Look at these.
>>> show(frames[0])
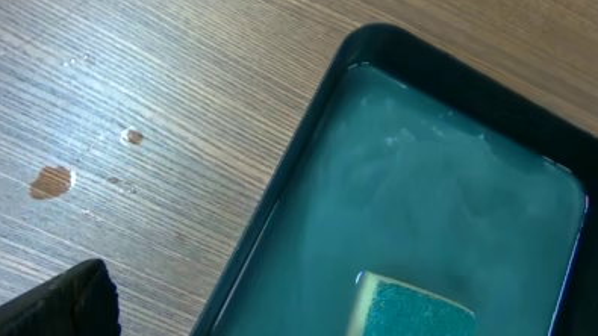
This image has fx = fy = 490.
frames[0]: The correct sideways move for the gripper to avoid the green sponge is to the left.
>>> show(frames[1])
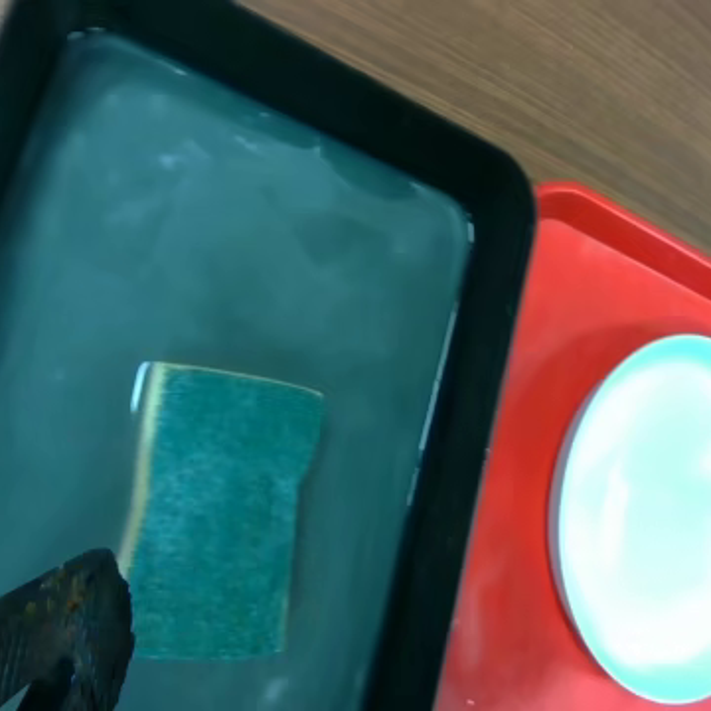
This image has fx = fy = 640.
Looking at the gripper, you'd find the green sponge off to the left in this shot.
